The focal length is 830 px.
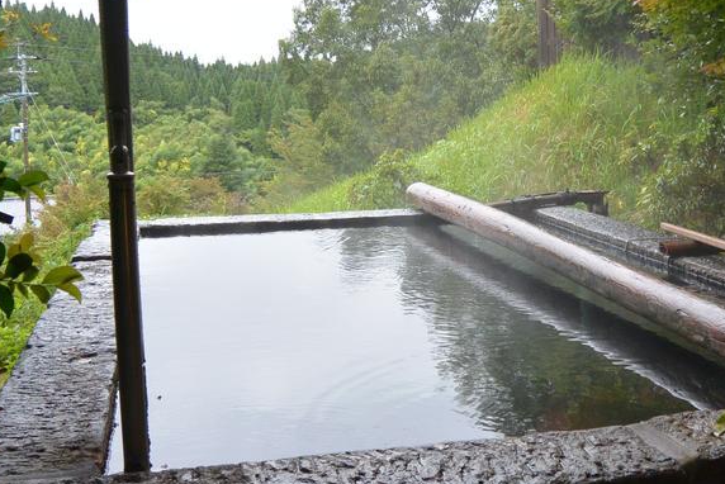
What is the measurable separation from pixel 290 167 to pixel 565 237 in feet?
45.7

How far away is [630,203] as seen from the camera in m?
8.48

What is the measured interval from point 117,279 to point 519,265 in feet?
11.3

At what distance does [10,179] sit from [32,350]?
202 centimetres

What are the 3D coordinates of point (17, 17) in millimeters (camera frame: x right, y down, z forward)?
(-1400, -921, 3488)

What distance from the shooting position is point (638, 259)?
462 cm

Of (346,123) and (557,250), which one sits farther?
(346,123)

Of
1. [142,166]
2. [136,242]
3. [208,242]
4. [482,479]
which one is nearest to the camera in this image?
[482,479]

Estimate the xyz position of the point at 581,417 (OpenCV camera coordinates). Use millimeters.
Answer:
(772, 617, 2890)

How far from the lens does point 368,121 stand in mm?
17004

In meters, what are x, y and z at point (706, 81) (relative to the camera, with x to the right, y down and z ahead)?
(3.43, -1.60, 7.95)

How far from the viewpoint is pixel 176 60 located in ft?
94.0

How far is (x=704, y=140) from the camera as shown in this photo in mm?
7220

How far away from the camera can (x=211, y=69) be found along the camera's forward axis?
29.9 m

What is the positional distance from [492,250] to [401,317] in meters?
1.85

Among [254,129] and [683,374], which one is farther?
[254,129]

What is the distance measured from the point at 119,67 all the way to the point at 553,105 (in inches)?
356

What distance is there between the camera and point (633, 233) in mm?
4898

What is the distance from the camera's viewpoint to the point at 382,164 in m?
11.0

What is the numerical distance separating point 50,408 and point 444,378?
1454mm

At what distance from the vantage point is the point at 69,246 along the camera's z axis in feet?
28.1

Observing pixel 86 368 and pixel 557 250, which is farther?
pixel 557 250

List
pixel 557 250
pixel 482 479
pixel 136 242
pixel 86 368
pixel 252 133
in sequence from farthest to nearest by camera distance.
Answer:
pixel 252 133 > pixel 557 250 > pixel 86 368 > pixel 136 242 > pixel 482 479
